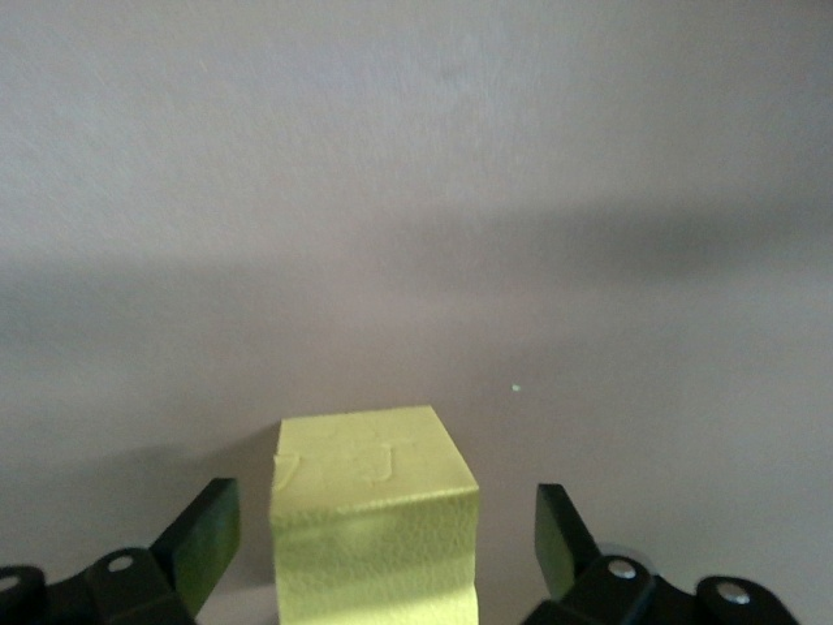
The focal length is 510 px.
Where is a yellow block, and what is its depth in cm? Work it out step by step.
Pixel: (374, 513)
Edges: (271, 515), (477, 515)
Apparent span = 477 - 271 = 206 px
Real span ≈ 5.8 cm
Distance = focal length * real span / apparent span = 510 * 5.8 / 206 = 14.4 cm
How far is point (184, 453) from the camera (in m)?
0.189
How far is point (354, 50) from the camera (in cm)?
16.8
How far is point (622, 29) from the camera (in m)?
0.184
